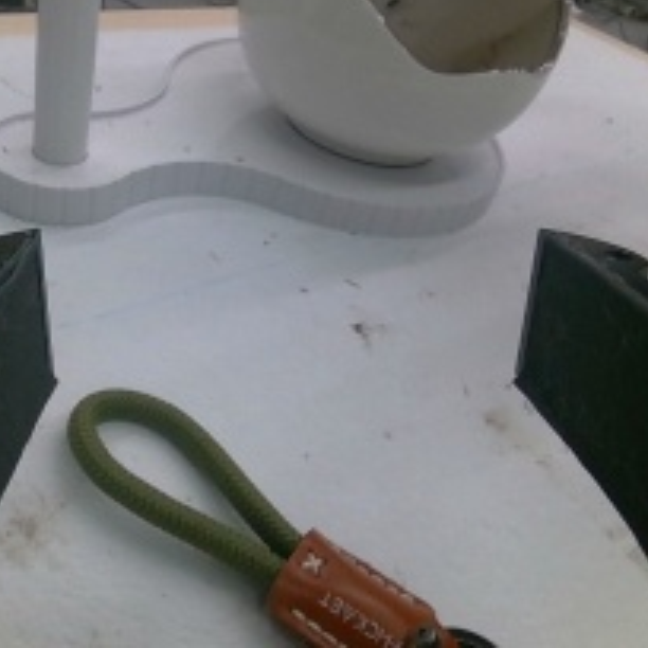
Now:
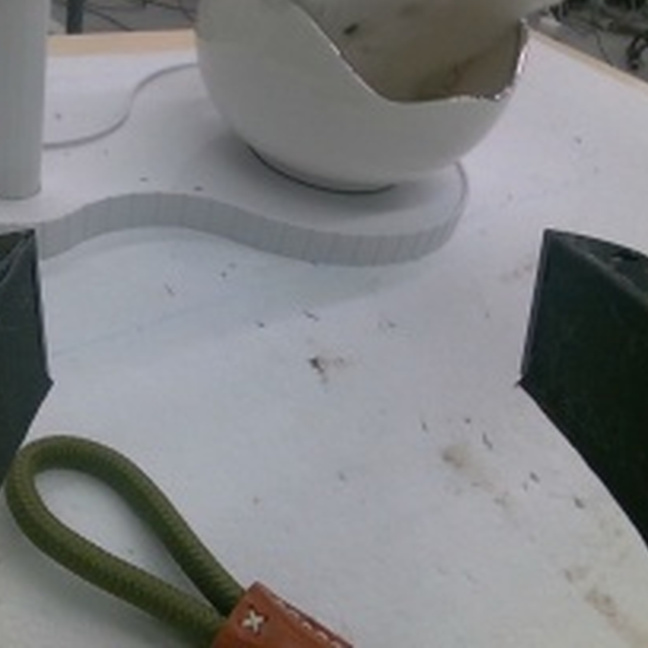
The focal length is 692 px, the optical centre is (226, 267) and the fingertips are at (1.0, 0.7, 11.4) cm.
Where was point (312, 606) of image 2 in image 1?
[366, 553]
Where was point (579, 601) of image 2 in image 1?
[621, 559]
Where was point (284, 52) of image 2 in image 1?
[330, 23]
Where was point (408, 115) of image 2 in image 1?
[449, 87]
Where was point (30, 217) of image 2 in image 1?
[79, 182]
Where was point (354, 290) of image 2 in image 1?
[393, 260]
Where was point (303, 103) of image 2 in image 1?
[347, 74]
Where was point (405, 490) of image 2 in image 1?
[449, 450]
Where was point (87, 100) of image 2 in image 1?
[126, 72]
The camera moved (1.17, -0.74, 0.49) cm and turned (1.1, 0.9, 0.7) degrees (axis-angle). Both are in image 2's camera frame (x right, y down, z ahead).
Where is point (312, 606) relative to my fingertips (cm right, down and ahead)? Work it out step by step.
Same point in image 1: (366, 553)
Lens distortion: small
With the camera's turn undone = (366, 553) rotated by (-1.1, -0.9, -0.7) degrees = (359, 566)
Parallax in x = 359 - 312 = 47 px
Pixels from centre = 359 - 226 = 133 px
Depth = (focal length * move right - pixels from centre * move ahead) / parallax = (692 * 1.17 - 133 * 0.49) / 47 = (809.64 - 65.17) / 47 = 744.47 / 47 = 15.8 cm
Right of the camera = (x - centre x) * depth / focal length = (312 - 226) * 15.8 / 692 = 2.0 cm
Down from the camera = (y - centre y) * depth / focal length = (606 - 267) * 15.8 / 692 = 7.7 cm
From the fingertips = (right, down, depth) - fingertips = (2.0, 7.7, 15.8) - (1.0, 0.7, 11.4) = (1.0, 7.0, 4.4) cm
Would the fingertips close on that exact spot? no
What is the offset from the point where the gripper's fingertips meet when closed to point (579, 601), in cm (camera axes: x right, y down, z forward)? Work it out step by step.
Same point in image 1: (621, 559)
Lens distortion: small
With the camera's turn undone = (621, 559) rotated by (-1.1, -0.9, -0.7) degrees = (613, 567)
Parallax in x = 613 - 579 = 34 px
Pixels from centre = 613 - 226 = 387 px
Depth = (focal length * move right - pixels from centre * move ahead) / parallax = (692 * 1.17 - 387 * 0.49) / 34 = (809.64 - 189.63) / 34 = 620.01 / 34 = 18.2 cm
Right of the camera: about 9.4 cm
Down from the camera: about 8.9 cm
From the fingertips = (right, down, depth) - fingertips = (9.4, 8.9, 18.2) - (1.0, 0.7, 11.4) = (8.4, 8.2, 6.8) cm
Would the fingertips close on that exact spot? no
